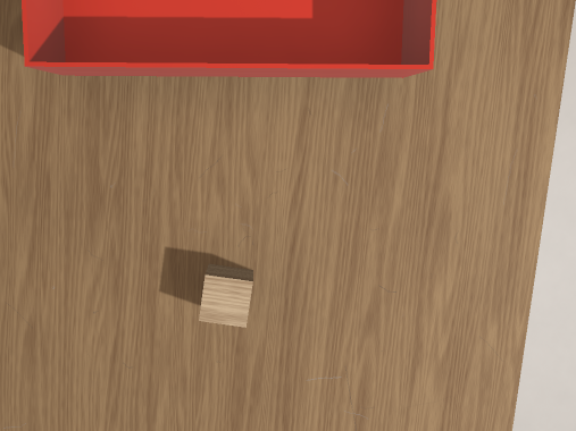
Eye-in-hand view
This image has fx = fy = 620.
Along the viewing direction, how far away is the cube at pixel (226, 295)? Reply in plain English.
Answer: Roughly 381 mm from the viewpoint.
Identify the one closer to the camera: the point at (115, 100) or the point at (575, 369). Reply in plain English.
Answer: The point at (115, 100) is closer.
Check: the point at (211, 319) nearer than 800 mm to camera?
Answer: yes
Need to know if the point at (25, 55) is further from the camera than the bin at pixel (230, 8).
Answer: no
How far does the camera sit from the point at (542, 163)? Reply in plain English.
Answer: Roughly 409 mm from the viewpoint.
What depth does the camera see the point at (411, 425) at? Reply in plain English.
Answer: I'd estimate 433 mm.
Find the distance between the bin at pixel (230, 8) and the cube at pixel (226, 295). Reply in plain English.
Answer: Somewhere around 177 mm.
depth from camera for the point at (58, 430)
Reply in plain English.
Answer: 420 mm, roughly.
